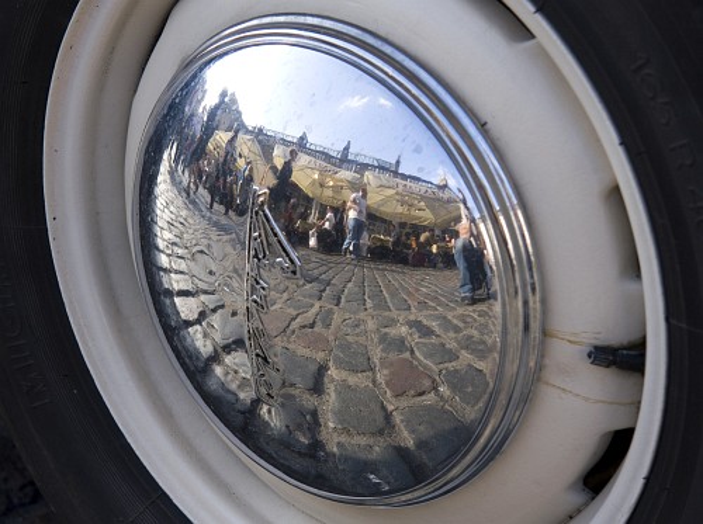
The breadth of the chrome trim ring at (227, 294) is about 250 millimeters.
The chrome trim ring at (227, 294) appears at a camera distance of 602 millimeters.
